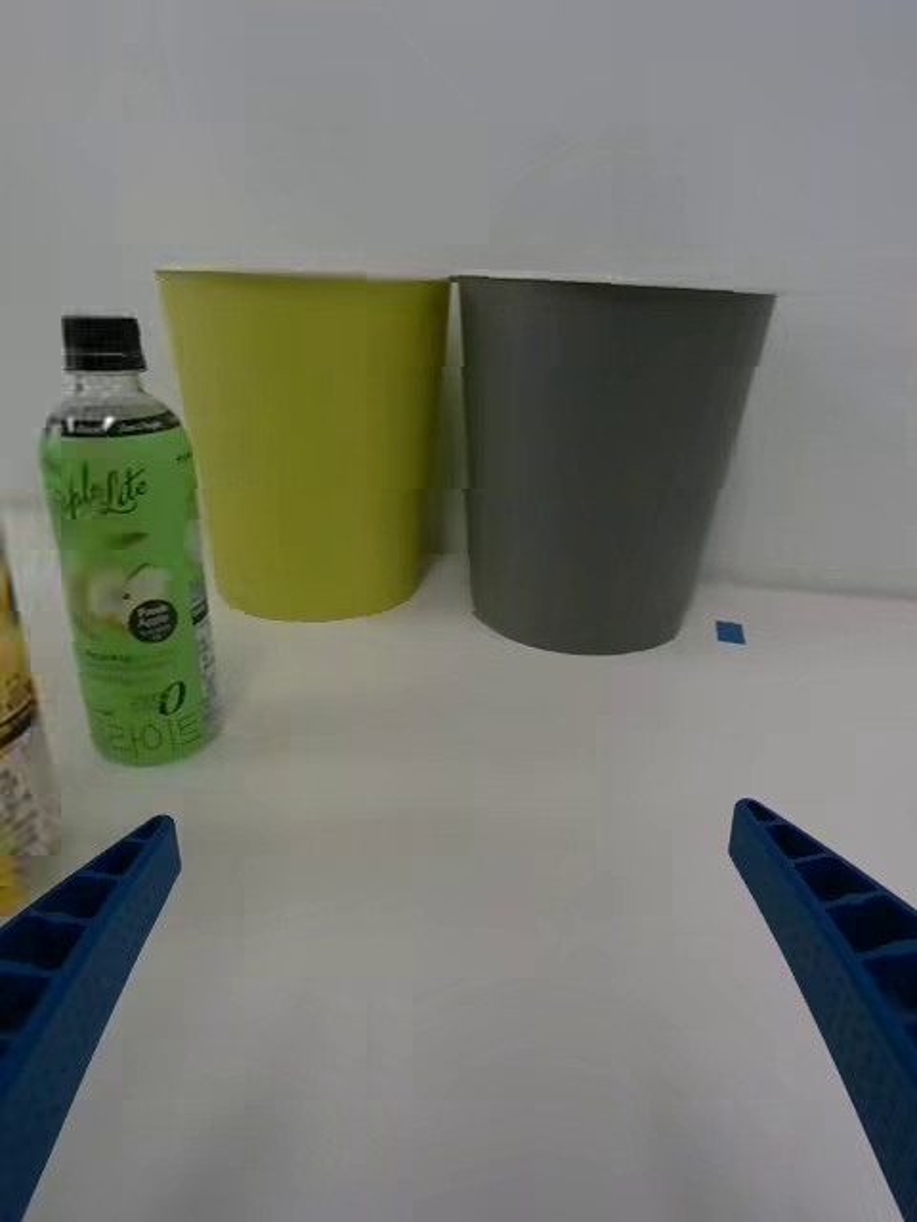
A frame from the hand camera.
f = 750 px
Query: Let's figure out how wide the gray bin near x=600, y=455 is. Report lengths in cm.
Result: Approximately 16.2 centimetres
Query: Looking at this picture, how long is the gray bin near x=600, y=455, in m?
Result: Approximately 0.229 metres
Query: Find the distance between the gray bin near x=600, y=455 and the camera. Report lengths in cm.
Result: Approximately 43.8 centimetres
